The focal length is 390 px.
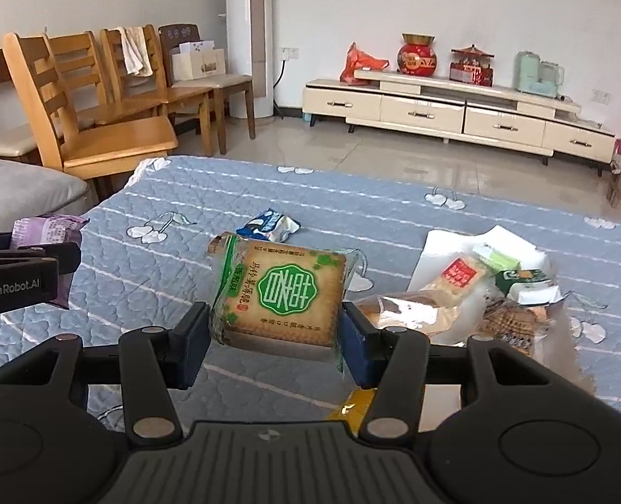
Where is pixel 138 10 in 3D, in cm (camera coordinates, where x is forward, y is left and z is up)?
(201.8, 104.5, 149.3)

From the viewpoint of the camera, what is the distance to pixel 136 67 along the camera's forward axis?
2018mm

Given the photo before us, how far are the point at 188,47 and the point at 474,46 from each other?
6.769 ft

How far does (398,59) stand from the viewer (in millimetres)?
2798

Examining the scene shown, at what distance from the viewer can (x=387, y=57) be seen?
2.853 m

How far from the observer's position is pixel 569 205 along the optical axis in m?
2.000

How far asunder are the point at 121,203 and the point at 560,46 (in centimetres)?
311.4

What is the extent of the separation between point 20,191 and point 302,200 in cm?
69.6

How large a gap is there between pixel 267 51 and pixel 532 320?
3.097 m

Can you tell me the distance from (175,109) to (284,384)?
1.996 m

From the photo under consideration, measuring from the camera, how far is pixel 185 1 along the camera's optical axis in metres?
2.353

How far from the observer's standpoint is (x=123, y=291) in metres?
0.413

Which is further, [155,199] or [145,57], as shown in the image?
[145,57]

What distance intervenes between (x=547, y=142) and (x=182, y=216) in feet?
9.223

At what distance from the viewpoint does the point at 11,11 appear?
4.092ft

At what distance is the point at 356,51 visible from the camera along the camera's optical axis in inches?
113.59

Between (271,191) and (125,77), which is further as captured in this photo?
(125,77)

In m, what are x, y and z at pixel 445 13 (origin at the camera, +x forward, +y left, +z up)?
(2.517, -1.055, 1.742)

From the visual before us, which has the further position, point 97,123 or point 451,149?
point 451,149

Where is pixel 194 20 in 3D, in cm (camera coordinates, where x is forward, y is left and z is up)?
(249.8, 81.6, 167.0)

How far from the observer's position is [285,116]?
3311 mm

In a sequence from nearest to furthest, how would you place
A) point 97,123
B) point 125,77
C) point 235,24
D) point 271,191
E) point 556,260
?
point 556,260 < point 271,191 < point 97,123 < point 125,77 < point 235,24

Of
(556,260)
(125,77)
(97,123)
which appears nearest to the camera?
(556,260)
